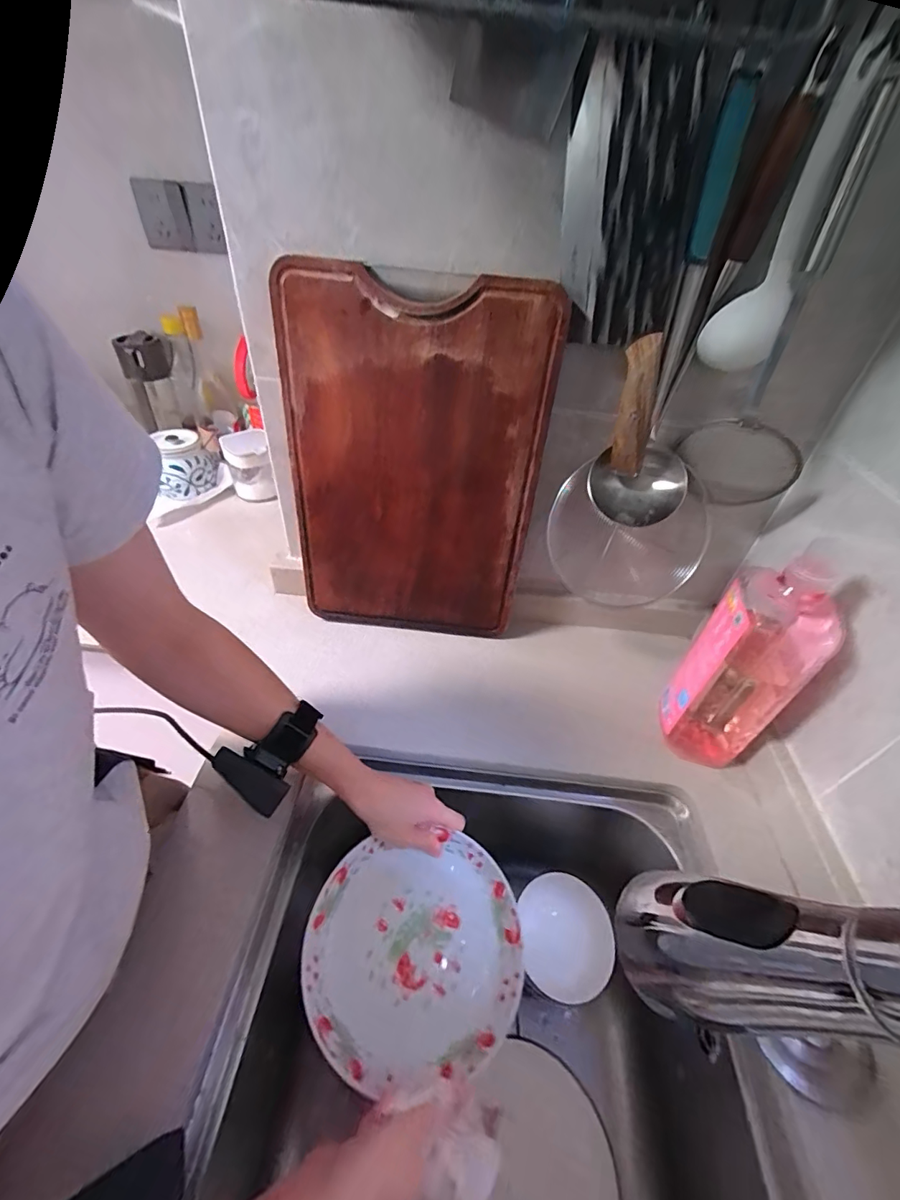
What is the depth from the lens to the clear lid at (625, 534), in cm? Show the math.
Edges: (546, 529), (710, 529)
True span across the line of sight ≈ 20.2 cm
Span in the image = 710 - 546 = 164 px
Focal length ≈ 460 px
Depth = focal length * true span / span in the image = 460 * 20.2 / 164 = 56.7 cm
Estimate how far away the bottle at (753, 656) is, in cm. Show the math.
Edges: (833, 563), (665, 742)
True span across the line of sight ≈ 24.7 cm
Span in the image = sqrt((833 - 665)^2 + (742 - 563)^2) = 245 px
Depth = focal length * true span / span in the image = 460 * 24.7 / 245 = 46.4 cm
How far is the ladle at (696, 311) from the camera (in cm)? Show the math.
Edges: (829, 31), (649, 523)
True span across the line of sight ≈ 45.5 cm
Span in the image = sqrt((829 - 649)^2 + (523 - 31)^2) = 524 px
Depth = focal length * true span / span in the image = 460 * 45.5 / 524 = 39.9 cm
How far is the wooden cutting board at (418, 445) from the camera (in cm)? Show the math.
Edges: (480, 275), (480, 637)
True span across the line of sight ≈ 39.7 cm
Span in the image = 637 - 275 = 362 px
Depth = focal length * true span / span in the image = 460 * 39.7 / 362 = 50.4 cm
